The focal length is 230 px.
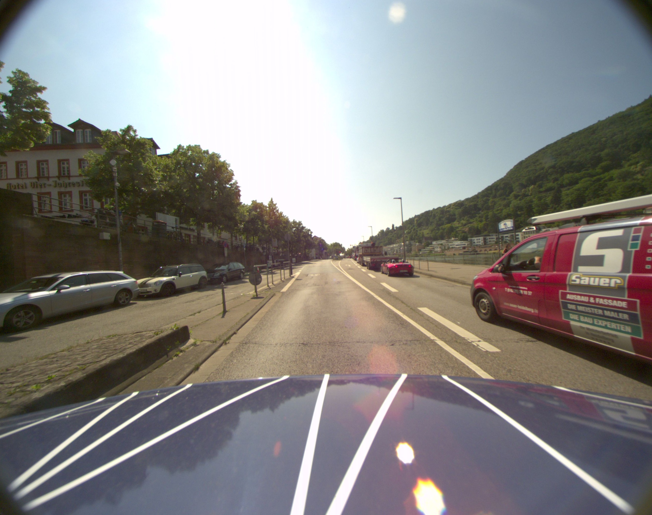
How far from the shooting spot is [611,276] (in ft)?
8.79

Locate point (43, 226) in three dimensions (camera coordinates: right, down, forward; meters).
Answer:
(-10.93, -1.29, 8.81)

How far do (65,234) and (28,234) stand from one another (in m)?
1.11

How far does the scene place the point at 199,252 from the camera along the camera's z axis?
706 inches

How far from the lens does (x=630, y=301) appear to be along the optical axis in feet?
8.04

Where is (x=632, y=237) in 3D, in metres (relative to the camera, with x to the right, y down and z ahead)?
(3.41, -0.25, 2.56)

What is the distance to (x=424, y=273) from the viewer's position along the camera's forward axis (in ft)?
53.4

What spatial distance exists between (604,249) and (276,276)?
19709mm

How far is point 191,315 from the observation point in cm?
756

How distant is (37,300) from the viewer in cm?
642

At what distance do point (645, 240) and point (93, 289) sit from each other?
12.8 meters

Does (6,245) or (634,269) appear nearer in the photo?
(634,269)

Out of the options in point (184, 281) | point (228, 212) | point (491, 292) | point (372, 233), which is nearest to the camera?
point (491, 292)

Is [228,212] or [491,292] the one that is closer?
[491,292]

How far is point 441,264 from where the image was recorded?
2337cm

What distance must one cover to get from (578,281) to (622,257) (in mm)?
535

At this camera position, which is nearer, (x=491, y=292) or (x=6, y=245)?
(x=491, y=292)

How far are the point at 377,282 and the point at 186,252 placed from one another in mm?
13590

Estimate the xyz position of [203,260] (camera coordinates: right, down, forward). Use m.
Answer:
(-9.95, 0.06, 18.34)

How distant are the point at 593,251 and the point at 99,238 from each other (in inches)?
634

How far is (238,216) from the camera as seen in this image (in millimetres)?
23439

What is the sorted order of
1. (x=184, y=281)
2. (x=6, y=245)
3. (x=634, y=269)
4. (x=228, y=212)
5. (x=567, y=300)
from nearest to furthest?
(x=634, y=269)
(x=567, y=300)
(x=6, y=245)
(x=184, y=281)
(x=228, y=212)

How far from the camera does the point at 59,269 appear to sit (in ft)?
30.2
